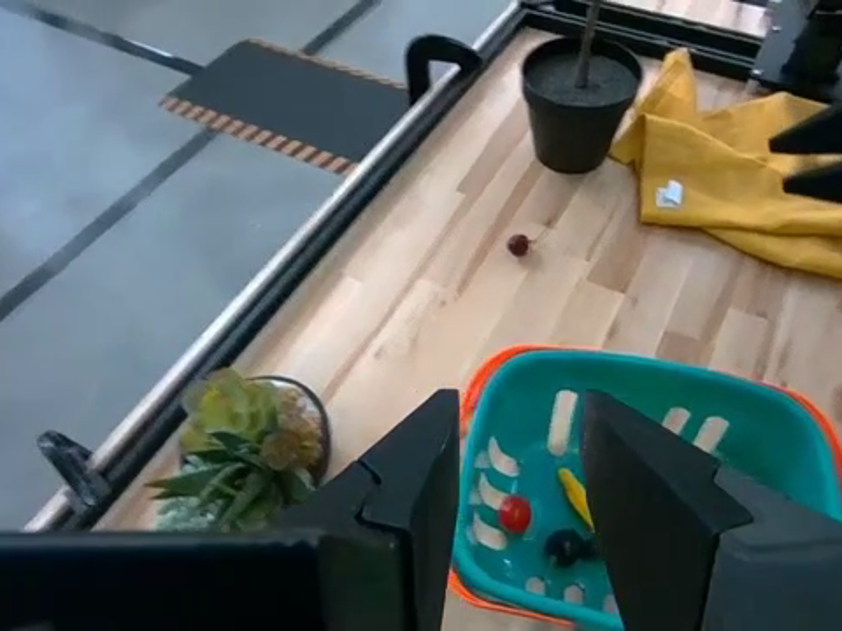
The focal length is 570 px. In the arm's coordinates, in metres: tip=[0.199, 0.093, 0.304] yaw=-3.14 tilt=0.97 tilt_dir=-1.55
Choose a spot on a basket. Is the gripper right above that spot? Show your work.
Basket: pixel (751, 421)
Spot straight below the gripper: (506, 610)
Offset right in the image ≈ 0.166 m
Offset up in the image ≈ 0.118 m
Image right, in the arm's axes = (cos(yaw), sin(yaw)) = (cos(-3.14), sin(-3.14)) = (-1.000, -0.002)
Image up, in the arm's axes = (-sin(yaw), cos(yaw)) = (0.002, -1.000)
Move = offset right · image right + offset up · image up = 0.166 · (-1.000, -0.002) + 0.118 · (0.002, -1.000) = (-0.166, -0.118) m
Target = tip + move = (0.199, 0.093) + (-0.166, -0.118) = (0.033, -0.025) m
Distance to move = √((-0.166)² + (-0.118)²) = 0.204 m
Lined up (within 0.02 m)? 0.204 ≥ 0.02, so no
